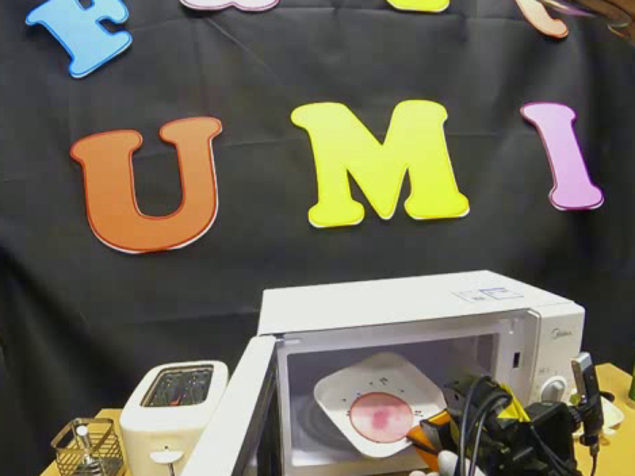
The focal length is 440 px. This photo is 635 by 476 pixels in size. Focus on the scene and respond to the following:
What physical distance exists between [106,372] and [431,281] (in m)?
0.659

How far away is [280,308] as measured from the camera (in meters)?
0.564

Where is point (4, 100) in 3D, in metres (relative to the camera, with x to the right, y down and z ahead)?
(-0.639, -0.389, 0.731)

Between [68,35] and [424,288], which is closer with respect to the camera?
[424,288]

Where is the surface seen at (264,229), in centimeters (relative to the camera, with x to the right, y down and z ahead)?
(-10.1, -2.0, 84.0)

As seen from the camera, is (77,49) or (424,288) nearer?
(424,288)

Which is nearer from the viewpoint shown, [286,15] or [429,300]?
[429,300]

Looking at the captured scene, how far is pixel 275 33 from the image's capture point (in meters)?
0.867

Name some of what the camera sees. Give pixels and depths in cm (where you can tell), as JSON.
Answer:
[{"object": "white microwave", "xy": [416, 319], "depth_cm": 46.1}, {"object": "wire basket", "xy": [88, 455]}, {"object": "toaster", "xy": [172, 427], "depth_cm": 39.3}, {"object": "plate", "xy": [378, 405]}]

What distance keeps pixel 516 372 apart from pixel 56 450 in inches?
23.56

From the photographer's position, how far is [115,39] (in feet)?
2.616

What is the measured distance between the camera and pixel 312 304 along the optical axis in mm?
569

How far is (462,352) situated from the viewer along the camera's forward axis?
576 mm

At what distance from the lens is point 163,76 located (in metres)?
0.819

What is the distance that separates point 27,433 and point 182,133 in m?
0.814

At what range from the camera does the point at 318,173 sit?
868mm

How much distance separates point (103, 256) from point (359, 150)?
57.0 centimetres

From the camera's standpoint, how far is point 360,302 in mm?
564
